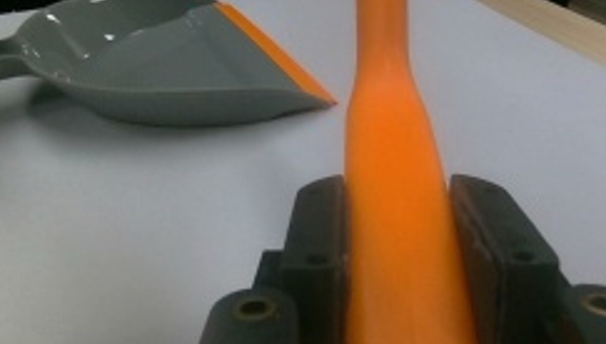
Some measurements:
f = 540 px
Measured in 3D, the distance from the brush handle located at (397, 203) to point (495, 138) is 19.9 cm.
The actual distance between point (315, 61) and point (485, 218) is close to 28.3 cm.
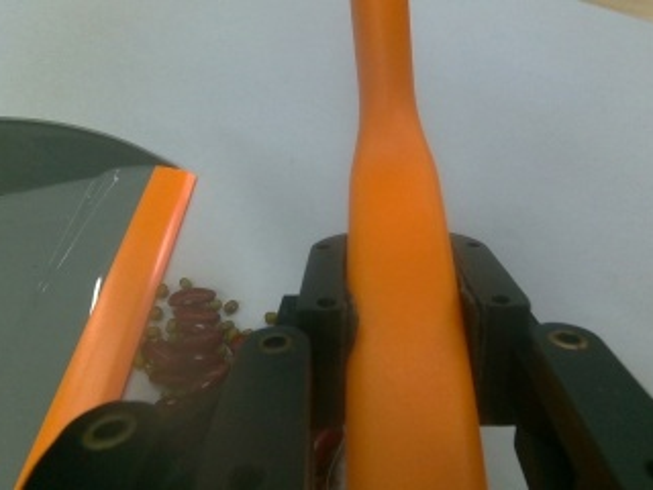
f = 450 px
Measured in 3D, the distance from the orange brush handle located at (394, 307) to point (484, 270) is 2.0 cm.
The actual distance between point (317, 39) and point (345, 348) is close to 22.9 cm.
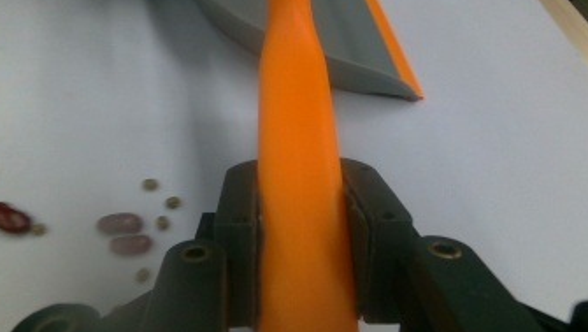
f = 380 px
Measured in 3D, the distance from point (564, 11) to the brush handle located at (297, 136) is 43.8 cm.
The actual distance between point (404, 211) and point (236, 253) is close to 3.5 cm.
